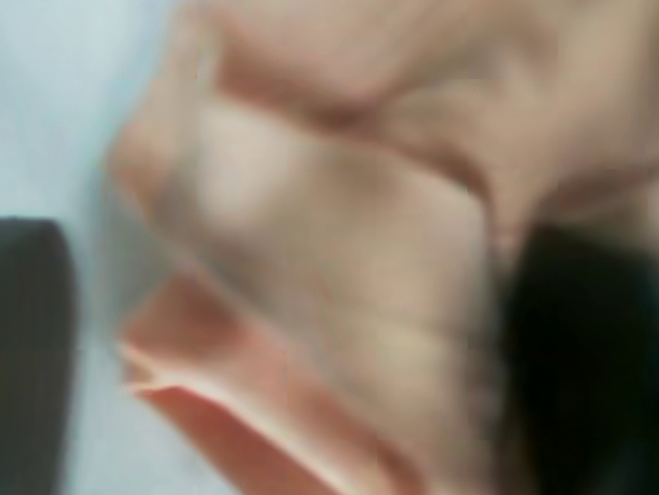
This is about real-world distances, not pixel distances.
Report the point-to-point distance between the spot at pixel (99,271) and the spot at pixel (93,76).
I get 4.0cm.

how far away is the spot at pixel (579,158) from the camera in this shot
13.8cm.

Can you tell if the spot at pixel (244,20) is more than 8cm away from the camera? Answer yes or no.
Yes

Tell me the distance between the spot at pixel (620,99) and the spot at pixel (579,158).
They're about 1.2cm apart.

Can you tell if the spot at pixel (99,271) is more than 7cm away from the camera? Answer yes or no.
Yes

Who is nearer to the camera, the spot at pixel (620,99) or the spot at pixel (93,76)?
Closer: the spot at pixel (620,99)

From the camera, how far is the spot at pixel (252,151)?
It's roughly 14.4cm from the lens.

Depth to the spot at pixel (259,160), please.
Maybe 14.4cm.

